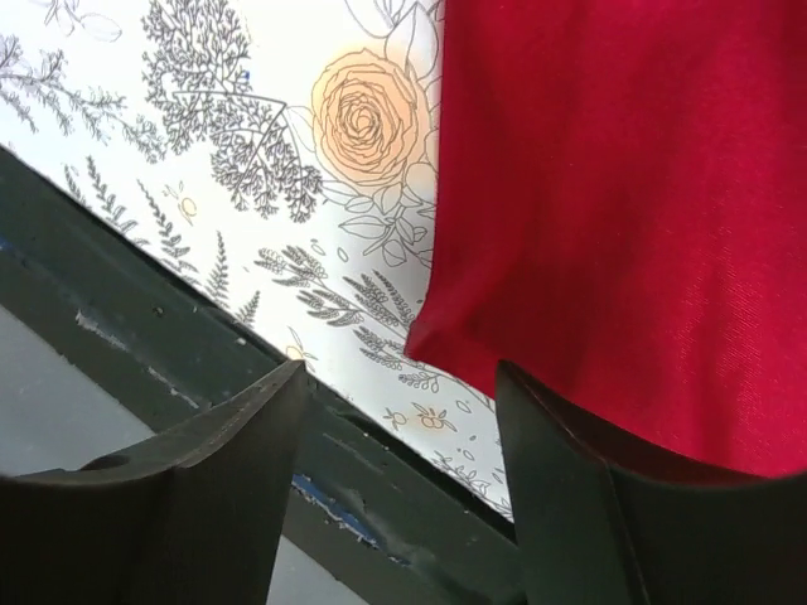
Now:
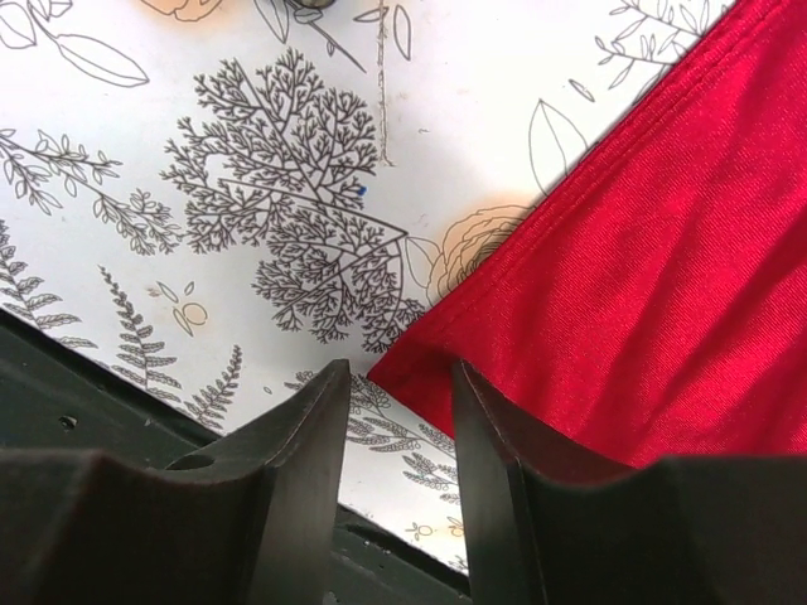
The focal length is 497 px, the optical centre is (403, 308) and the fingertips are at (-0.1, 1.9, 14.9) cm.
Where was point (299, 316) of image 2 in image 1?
[245, 197]
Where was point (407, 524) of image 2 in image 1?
[383, 410]
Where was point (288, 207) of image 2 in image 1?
[212, 103]
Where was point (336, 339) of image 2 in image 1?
[272, 214]
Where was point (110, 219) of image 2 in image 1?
[132, 141]
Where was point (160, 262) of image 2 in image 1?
[162, 168]
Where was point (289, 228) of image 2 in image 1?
[217, 121]
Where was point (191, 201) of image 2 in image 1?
[163, 114]
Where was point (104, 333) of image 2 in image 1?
[150, 232]
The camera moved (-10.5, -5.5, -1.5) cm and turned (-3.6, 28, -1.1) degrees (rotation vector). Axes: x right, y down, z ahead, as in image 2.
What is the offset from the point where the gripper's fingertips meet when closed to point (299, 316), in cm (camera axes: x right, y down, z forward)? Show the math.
Same point in image 1: (245, 197)
Lens distortion: small
With the camera's turn undone = (245, 197) rotated by (3.6, -28, 1.1) degrees = (-109, 108)
Shift in x = -109 - 299 = -408 px
Pixels from centre = -109 - 403 = -512 px
Depth = (focal length * move right - pixels from centre * move ahead) / shift = (497 * (-10.5) - (-512) * (-1.5)) / (-408) = (-5218.5 - 768) / (-408) = -5986.5 / (-408) = 14.7 cm
Right of the camera = (x - centre x) * depth / focal length = (299 - 403) * 14.7 / 497 = -3.1 cm
Down from the camera = (y - centre y) * depth / focal length = (316 - 308) * 14.7 / 497 = 0.2 cm
From the fingertips = (right, down, depth) - fingertips = (-3.1, 0.2, 14.7) - (-0.1, 1.9, 14.9) = (-3.0, -1.7, -0.2) cm
Is that point where the fingertips would close? maybe
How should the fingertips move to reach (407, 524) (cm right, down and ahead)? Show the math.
Same point in image 1: (383, 410)
Lens distortion: small
With the camera's turn undone = (383, 410) rotated by (3.6, -28, 1.1) degrees = (112, 388)
Shift in x = 112 - 407 = -295 px
Pixels from centre = 112 - 403 = -291 px
Depth = (focal length * move right - pixels from centre * move ahead) / shift = (497 * (-10.5) - (-291) * (-1.5)) / (-295) = (-5218.5 - 436.5) / (-295) = -5655 / (-295) = 19.2 cm
Right of the camera = (x - centre x) * depth / focal length = (407 - 403) * 19.2 / 497 = 0.2 cm
Down from the camera = (y - centre y) * depth / focal length = (524 - 308) * 19.2 / 497 = 8.3 cm
From the fingertips = (right, down, depth) - fingertips = (0.2, 8.3, 19.2) - (-0.1, 1.9, 14.9) = (0.3, 6.4, 4.3) cm
Is that point where the fingertips would close? no
